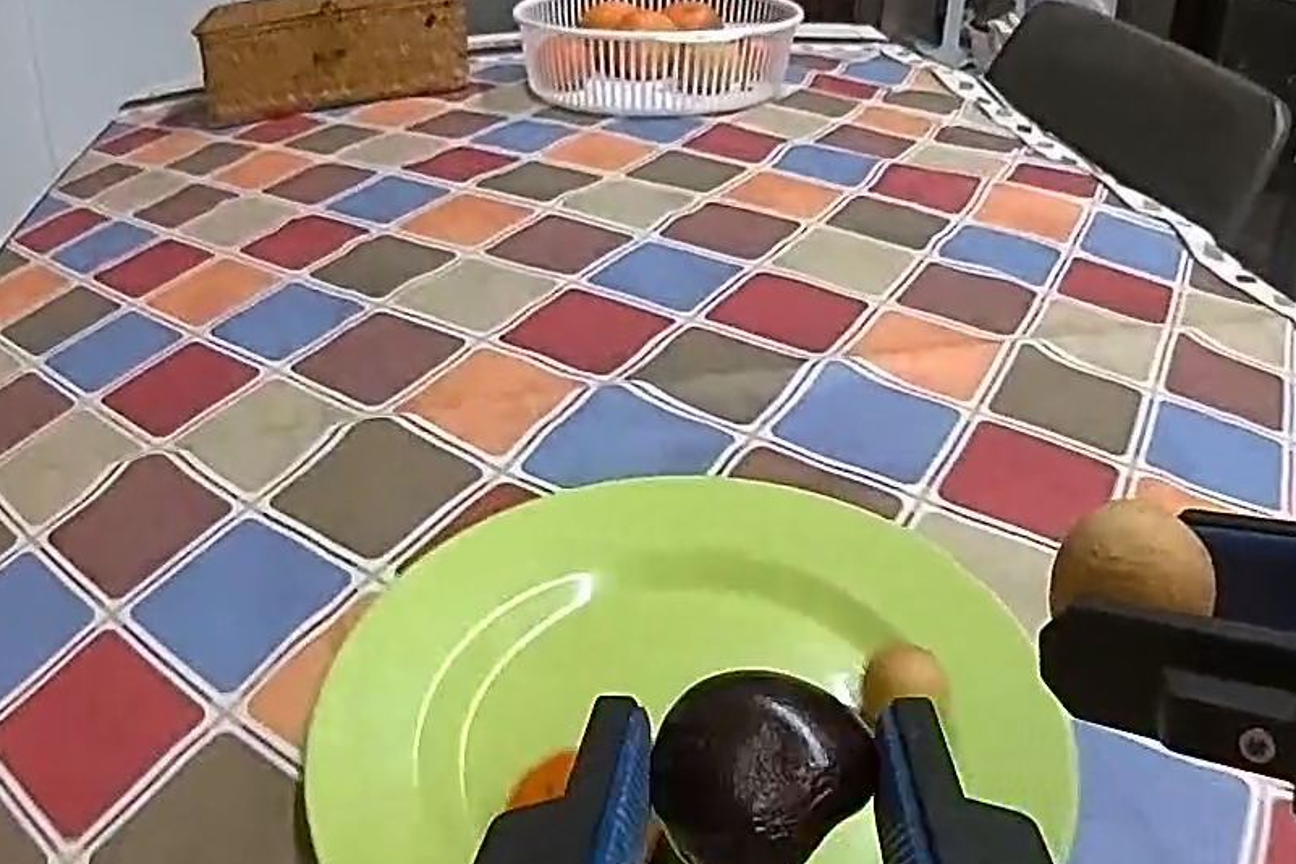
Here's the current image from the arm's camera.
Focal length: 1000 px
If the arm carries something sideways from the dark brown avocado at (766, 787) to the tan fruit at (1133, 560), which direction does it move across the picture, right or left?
Right.
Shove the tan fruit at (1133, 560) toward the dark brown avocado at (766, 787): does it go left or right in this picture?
Left.
